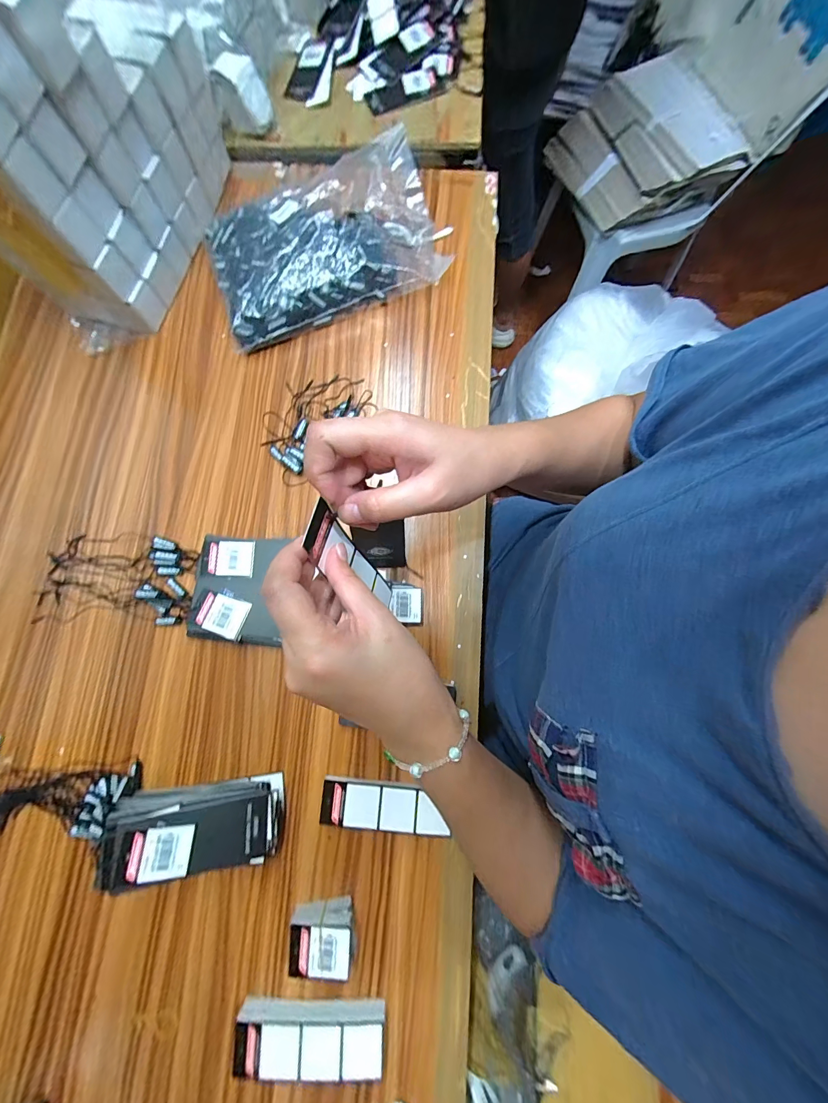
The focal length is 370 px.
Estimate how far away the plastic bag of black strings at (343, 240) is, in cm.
44.5
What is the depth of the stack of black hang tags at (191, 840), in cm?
31.6
